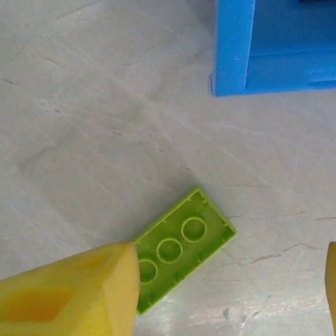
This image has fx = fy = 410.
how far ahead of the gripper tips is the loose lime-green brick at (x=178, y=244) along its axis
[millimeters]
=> 86 millimeters
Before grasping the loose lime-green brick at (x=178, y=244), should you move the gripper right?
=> nope
